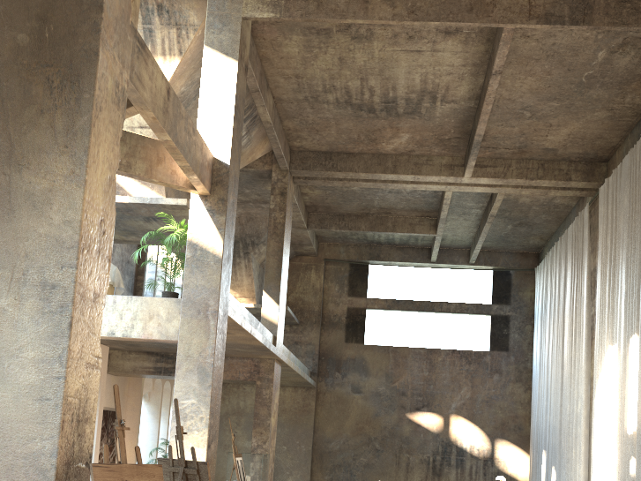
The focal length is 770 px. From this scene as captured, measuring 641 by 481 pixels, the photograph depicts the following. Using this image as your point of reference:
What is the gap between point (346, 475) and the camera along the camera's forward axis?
90.8ft

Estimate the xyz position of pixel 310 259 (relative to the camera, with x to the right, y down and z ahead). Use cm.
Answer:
(-36, 75, 2960)

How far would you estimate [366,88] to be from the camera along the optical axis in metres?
17.2

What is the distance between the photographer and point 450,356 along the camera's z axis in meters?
28.5

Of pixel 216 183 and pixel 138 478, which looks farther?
pixel 216 183

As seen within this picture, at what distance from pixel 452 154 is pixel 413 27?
6040mm

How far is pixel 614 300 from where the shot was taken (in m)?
17.6

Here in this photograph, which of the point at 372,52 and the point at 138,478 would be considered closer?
the point at 138,478

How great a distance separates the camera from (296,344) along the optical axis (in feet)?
94.5

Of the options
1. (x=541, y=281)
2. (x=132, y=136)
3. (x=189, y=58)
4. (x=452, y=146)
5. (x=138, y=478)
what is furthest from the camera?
(x=541, y=281)

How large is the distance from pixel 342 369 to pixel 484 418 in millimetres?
5571

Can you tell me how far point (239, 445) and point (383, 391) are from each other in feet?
18.8

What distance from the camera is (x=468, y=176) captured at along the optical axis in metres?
20.3

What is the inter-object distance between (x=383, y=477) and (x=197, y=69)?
17.5 meters

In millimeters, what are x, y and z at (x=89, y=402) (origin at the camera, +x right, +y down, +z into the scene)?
(-1750, 1216, 5801)

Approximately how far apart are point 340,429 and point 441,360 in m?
4.54

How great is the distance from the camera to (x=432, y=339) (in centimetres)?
5611

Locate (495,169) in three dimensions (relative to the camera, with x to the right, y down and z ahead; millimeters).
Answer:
(4509, -1782, 20304)

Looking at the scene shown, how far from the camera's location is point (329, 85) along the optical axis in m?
17.2

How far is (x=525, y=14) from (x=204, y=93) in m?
5.43

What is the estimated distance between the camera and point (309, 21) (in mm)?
13744

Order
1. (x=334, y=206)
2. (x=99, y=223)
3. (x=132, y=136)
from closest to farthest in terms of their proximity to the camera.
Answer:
(x=99, y=223) < (x=132, y=136) < (x=334, y=206)
